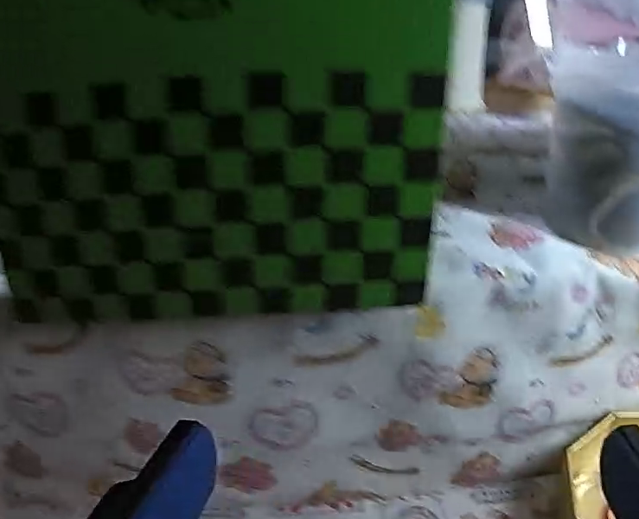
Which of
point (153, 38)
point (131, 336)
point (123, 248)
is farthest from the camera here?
point (131, 336)

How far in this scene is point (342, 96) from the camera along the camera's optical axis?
0.558 ft

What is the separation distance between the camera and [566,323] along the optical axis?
248mm

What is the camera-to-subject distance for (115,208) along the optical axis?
0.182 metres

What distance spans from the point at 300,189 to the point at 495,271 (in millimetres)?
108

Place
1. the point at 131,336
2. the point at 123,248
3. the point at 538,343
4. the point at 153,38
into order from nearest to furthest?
the point at 153,38 < the point at 123,248 < the point at 131,336 < the point at 538,343

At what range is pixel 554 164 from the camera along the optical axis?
10.72 inches

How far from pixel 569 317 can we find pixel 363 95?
0.522 feet

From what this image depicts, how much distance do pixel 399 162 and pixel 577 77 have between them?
0.127 m

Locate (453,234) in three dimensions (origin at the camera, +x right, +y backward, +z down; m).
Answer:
(0.070, -0.271, -0.013)

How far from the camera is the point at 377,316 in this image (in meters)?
0.235

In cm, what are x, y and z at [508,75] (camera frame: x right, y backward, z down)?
(14.4, -38.2, -14.7)

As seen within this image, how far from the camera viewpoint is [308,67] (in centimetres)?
16.5

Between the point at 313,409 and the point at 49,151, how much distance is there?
0.560ft

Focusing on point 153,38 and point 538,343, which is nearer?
point 153,38

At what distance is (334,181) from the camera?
0.184 metres

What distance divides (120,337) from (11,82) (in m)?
0.122

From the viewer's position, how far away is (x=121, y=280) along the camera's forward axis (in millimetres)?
196

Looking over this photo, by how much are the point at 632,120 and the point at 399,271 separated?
143mm

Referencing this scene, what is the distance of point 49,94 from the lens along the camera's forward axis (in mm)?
160

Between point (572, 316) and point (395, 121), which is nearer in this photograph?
point (395, 121)

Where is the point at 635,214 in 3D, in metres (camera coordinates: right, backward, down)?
(0.167, -0.246, -0.025)
